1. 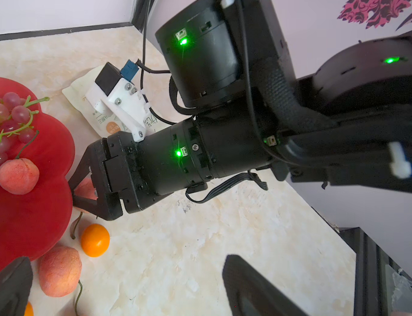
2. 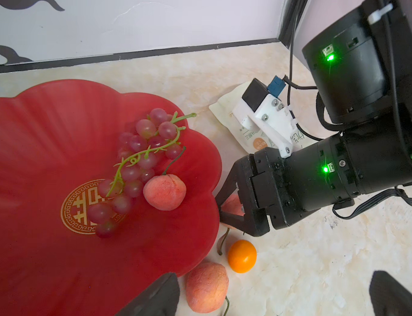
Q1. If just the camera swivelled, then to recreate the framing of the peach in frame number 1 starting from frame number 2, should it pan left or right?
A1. right

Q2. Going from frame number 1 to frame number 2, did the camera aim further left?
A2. yes

